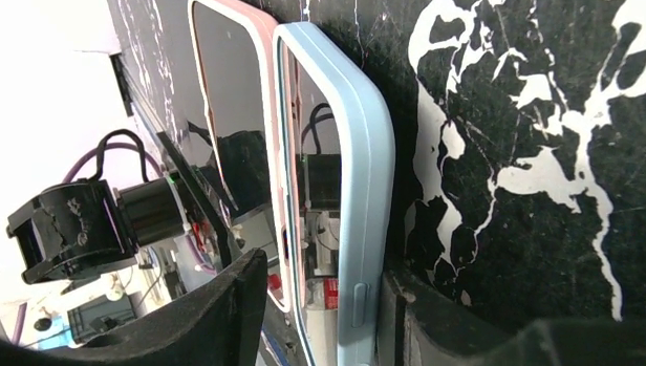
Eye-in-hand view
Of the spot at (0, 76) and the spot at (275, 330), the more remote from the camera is the spot at (0, 76).
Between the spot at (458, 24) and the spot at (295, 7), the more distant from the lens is the spot at (295, 7).
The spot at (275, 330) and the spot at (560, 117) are 29.4 centimetres apart.
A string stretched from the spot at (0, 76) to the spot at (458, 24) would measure 69.1 centimetres.
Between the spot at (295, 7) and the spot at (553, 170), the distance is 10.3 centimetres.
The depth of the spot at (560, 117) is 7.9 centimetres.
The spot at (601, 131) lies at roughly 7.3 centimetres from the camera.
